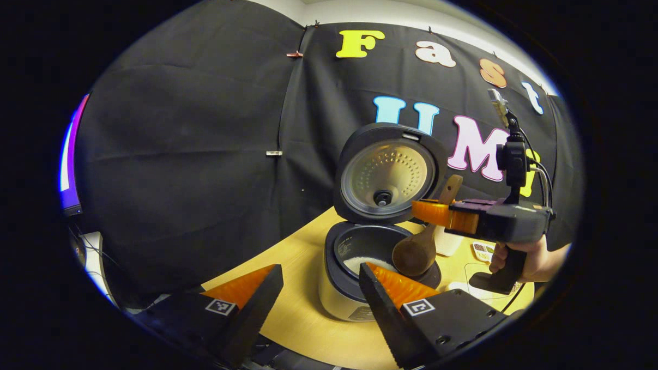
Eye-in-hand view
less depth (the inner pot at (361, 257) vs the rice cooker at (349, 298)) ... The rice cooker.
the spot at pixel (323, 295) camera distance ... 10.4 inches.
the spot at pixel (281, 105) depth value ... 35.2 inches.
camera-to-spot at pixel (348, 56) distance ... 29.9 inches.
